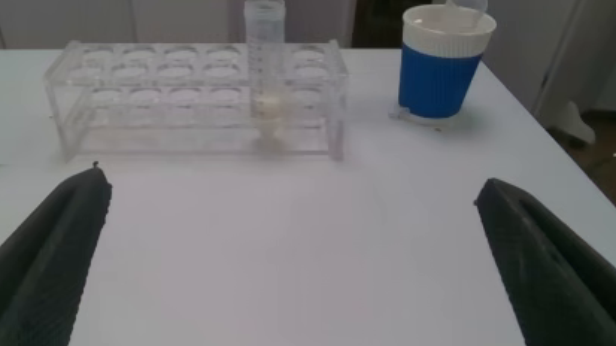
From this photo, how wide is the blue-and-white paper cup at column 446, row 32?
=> 6.5 cm
